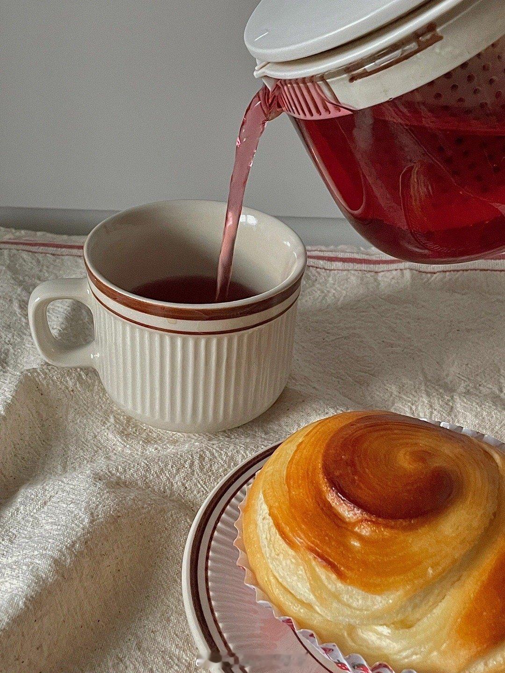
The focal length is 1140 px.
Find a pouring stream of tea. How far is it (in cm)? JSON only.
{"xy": [240, 177], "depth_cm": 42.1}
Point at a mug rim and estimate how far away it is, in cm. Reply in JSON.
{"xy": [198, 307], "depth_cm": 43.8}
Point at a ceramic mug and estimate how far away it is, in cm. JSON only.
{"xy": [182, 336], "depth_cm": 44.5}
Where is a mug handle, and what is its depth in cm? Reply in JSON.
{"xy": [44, 329], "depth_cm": 49.0}
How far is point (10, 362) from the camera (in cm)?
51.1
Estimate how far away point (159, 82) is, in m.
0.570
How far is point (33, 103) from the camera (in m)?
0.580
